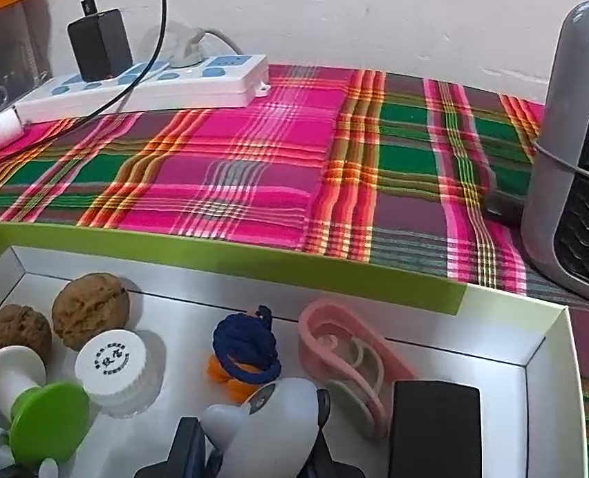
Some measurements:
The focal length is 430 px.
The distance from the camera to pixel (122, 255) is 16.2 centimetres.
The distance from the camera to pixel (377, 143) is 27.6 centimetres.
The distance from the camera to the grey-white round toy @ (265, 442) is 9.3 centimetres.
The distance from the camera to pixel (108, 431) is 12.4 centimetres.
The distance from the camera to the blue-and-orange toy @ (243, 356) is 13.0 centimetres.
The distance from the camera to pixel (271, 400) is 10.3 centimetres.
